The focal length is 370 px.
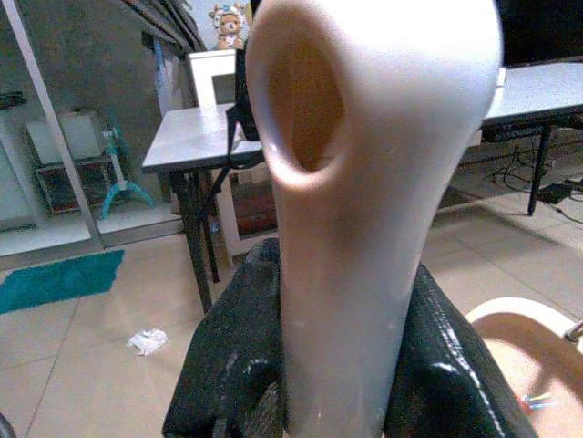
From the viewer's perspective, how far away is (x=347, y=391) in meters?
0.064

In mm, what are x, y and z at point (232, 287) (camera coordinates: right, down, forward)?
(-11, 13, 68)

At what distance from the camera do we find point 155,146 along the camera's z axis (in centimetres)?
90.4

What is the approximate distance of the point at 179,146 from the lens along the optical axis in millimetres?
883

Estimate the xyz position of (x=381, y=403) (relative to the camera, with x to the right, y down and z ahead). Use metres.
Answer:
(0.016, 0.034, 0.068)

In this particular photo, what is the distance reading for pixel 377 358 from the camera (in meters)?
0.062

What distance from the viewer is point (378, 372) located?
0.209 ft

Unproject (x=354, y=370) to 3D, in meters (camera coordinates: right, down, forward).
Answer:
(0.010, 0.025, 0.062)

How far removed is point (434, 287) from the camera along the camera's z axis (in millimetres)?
67

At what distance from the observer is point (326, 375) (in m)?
0.064

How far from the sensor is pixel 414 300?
0.064 m

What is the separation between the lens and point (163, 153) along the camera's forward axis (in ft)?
2.784
